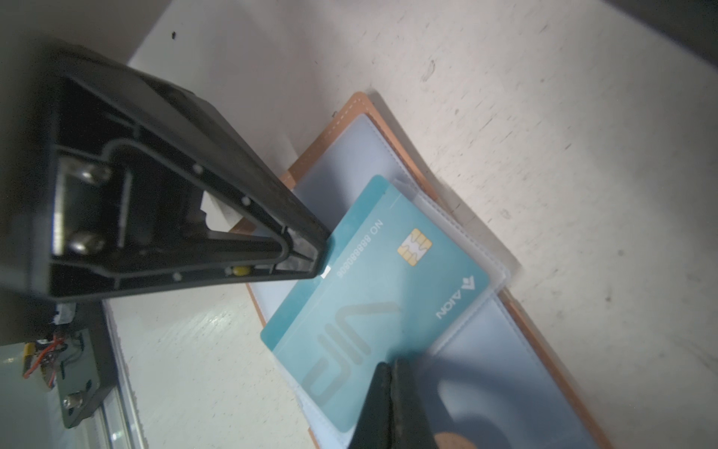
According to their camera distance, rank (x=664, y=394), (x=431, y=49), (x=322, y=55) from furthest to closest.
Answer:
(x=322, y=55) > (x=431, y=49) > (x=664, y=394)

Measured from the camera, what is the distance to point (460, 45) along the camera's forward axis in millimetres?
96

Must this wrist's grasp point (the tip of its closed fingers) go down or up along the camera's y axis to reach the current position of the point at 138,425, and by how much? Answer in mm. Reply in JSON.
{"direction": "down", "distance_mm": 70}

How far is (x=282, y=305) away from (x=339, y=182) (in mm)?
53

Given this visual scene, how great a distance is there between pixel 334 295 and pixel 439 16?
0.11m

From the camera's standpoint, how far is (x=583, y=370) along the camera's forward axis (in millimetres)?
76

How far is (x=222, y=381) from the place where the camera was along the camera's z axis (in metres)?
0.14

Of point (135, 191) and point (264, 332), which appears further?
point (264, 332)

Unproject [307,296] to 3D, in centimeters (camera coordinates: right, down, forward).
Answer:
(-2.5, 2.4, 9.9)

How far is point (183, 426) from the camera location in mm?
150

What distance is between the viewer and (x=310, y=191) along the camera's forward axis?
115 mm

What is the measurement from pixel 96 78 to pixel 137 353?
182mm

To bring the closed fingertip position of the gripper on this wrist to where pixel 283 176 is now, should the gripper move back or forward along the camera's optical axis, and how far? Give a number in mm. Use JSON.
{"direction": "forward", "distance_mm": 32}

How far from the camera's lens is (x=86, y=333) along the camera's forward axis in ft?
0.62

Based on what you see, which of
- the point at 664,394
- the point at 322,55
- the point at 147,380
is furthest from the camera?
the point at 147,380

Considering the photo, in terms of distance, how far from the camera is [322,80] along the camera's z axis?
0.12m

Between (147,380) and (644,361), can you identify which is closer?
(644,361)

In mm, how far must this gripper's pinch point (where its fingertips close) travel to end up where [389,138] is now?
88

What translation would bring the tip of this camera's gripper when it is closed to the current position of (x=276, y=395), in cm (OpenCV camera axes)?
(-5.2, 2.4, 2.9)

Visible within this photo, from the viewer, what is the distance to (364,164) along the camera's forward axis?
4.13 inches

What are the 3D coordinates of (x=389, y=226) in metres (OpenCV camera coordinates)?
(0.007, -0.002, 0.088)

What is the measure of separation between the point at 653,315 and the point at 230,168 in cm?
13.3

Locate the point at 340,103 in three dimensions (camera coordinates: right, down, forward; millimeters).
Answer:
(-14, -56, 117)

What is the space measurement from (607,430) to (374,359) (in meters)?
0.07

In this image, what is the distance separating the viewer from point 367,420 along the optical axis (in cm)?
6.7

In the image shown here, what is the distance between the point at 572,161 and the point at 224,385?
0.18m

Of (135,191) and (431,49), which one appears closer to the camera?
(135,191)
